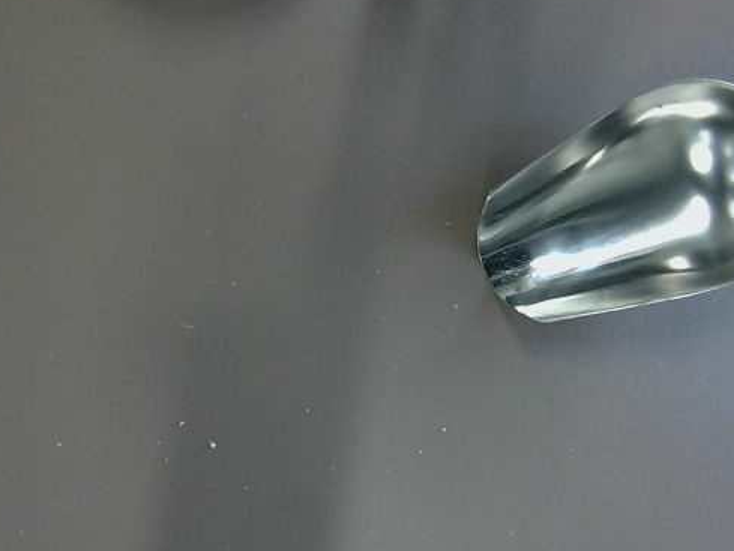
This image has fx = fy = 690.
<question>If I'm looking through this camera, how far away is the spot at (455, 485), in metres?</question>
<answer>about 0.347 metres</answer>
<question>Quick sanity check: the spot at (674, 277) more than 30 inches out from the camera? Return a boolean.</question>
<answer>false</answer>
